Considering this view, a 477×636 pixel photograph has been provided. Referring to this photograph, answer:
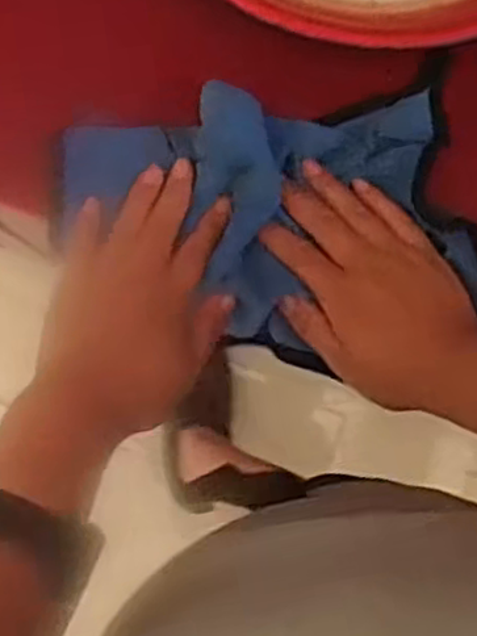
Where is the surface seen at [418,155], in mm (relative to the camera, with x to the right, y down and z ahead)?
(109, -98, 509)

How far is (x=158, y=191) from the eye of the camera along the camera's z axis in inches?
20.02

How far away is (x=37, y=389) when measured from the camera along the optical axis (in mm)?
447

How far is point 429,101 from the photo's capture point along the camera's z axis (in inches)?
21.14

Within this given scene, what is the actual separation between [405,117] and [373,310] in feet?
0.43

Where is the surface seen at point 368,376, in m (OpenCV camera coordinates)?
(0.073, 0.032, 0.495)

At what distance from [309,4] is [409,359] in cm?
21.8

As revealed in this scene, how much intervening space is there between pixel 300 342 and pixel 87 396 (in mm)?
132

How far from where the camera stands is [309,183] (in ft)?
1.70

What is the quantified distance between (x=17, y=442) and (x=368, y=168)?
259 mm

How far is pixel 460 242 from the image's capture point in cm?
52.2

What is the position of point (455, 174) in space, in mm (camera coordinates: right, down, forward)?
(183, -121, 714)

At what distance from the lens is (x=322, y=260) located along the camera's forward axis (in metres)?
0.50

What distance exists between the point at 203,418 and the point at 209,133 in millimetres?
843

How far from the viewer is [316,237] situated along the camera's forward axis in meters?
0.51

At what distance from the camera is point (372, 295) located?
499 mm

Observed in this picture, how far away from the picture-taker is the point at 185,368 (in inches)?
18.69

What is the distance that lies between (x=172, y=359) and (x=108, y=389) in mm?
39
